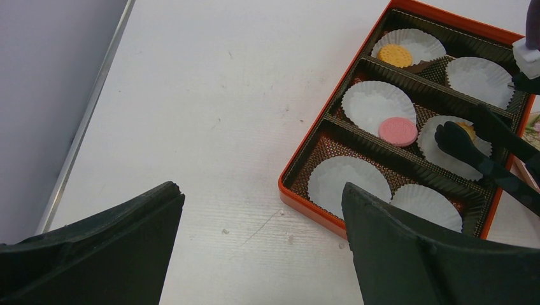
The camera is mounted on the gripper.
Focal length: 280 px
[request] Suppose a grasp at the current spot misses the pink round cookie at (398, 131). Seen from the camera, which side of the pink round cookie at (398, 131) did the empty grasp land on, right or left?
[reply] left
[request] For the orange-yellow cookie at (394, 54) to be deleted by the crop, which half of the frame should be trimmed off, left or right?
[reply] right
